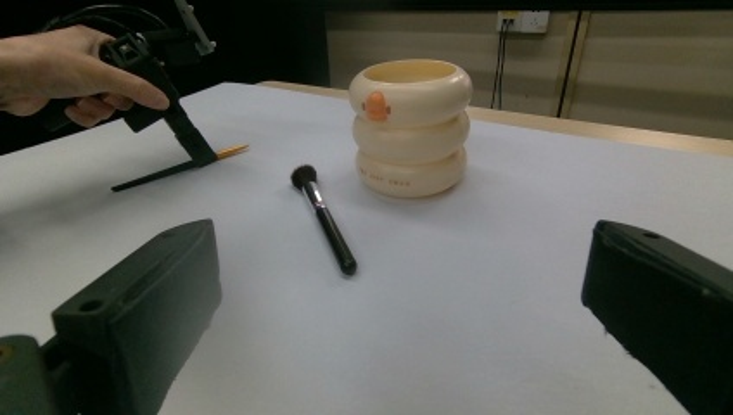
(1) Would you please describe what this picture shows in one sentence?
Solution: A black-handled brush lies on a white tabletop near a cream-coloured ringed container with an orange beak-like detail, while a hand at the left holds a dark device near a slim stick with a yellowish end, and two dark gripper jaws frame the view.
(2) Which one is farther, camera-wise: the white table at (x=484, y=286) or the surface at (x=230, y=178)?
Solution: The surface at (x=230, y=178).
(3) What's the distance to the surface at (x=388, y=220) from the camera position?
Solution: 0.306 meters.
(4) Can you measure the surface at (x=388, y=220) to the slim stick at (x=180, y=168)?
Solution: 0.249 meters.
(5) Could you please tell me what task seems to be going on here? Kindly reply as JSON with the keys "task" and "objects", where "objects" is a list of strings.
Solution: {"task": "Possibly picking up the brush and putting it in the cream-coloured container", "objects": ["black-handled brush", "cream-coloured ringed container"]}
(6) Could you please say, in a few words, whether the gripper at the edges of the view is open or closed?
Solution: It is open.
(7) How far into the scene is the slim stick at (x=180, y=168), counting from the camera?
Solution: 0.410 meters.
